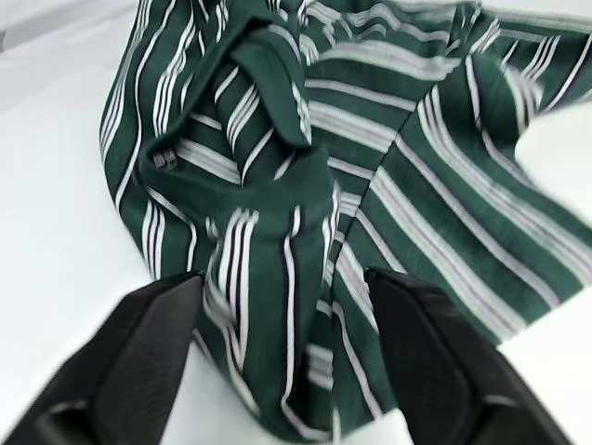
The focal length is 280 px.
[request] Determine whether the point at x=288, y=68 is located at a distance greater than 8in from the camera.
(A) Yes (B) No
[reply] (B) No
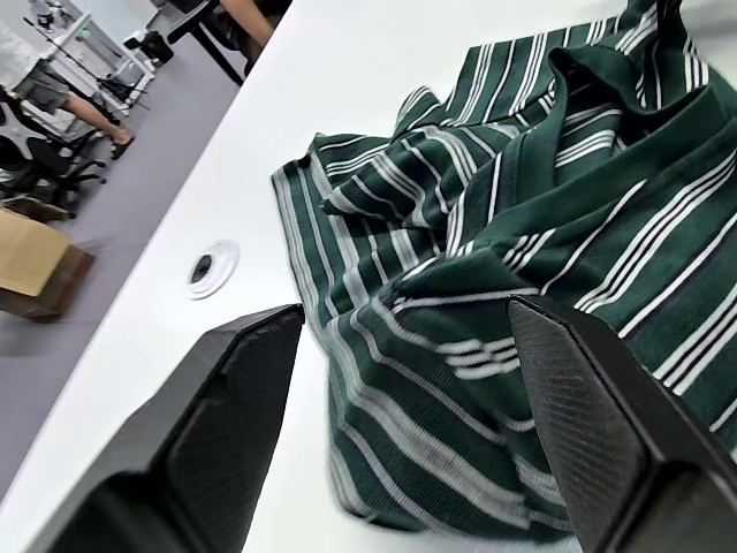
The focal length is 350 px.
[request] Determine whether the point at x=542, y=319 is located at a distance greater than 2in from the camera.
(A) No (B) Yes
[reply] (B) Yes
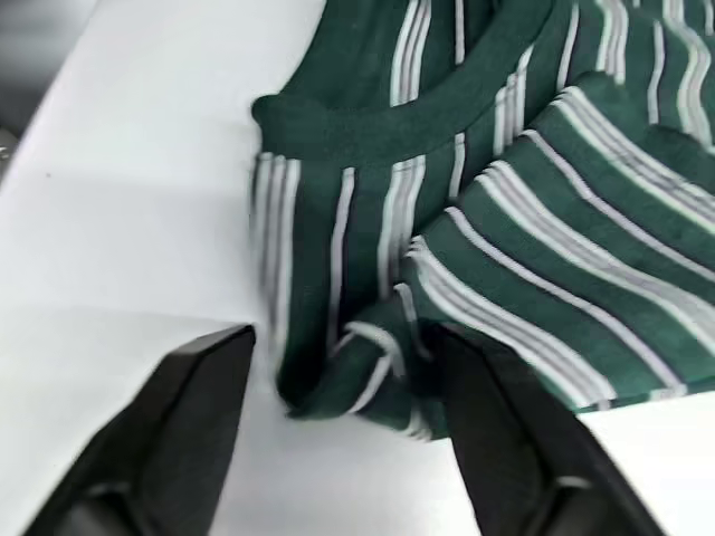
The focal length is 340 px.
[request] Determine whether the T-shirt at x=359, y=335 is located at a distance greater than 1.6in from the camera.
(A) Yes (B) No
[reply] (A) Yes
